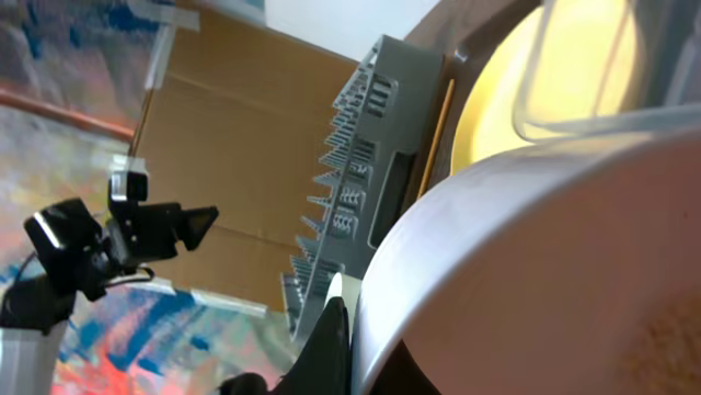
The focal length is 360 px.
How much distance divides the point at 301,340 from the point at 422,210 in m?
0.465

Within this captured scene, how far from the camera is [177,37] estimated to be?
3.339 feet

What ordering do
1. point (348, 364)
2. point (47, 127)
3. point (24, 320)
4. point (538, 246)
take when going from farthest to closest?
point (47, 127) → point (24, 320) → point (538, 246) → point (348, 364)

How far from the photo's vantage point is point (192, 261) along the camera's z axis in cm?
103.7

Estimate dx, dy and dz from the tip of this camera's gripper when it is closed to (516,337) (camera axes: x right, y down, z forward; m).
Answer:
(0.053, 0.009, 0.014)

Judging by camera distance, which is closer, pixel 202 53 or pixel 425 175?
pixel 425 175

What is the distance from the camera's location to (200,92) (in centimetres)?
102.9

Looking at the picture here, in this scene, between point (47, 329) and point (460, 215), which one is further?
point (47, 329)

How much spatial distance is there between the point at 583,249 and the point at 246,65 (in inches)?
42.96

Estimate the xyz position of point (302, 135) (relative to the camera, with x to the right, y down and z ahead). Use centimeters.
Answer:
(-13.5, -18.3, 108.1)

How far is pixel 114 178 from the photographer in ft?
1.585

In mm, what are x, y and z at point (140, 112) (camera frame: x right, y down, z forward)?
(-592, -238, 1011)

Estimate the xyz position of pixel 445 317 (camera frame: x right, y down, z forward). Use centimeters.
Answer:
(2.8, 3.5, 10.1)

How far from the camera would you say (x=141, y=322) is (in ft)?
3.344

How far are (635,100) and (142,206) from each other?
0.518m

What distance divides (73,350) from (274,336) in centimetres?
55.6

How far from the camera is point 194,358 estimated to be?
3.442ft

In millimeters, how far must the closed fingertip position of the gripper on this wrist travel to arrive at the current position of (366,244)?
427

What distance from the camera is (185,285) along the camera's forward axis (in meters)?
1.036

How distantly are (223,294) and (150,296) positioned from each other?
20.4 centimetres

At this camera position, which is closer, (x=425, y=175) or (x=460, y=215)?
(x=460, y=215)

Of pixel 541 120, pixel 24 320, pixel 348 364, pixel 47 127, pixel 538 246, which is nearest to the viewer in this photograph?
pixel 348 364

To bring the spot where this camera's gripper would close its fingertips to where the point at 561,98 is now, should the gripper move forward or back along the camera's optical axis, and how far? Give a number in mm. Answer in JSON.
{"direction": "forward", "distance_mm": 164}

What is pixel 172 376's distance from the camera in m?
1.040

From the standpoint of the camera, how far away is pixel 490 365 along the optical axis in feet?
0.354

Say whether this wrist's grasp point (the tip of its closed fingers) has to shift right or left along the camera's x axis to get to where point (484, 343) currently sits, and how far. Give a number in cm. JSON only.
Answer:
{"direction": "right", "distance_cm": 4.2}

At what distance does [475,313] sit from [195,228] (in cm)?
50.3
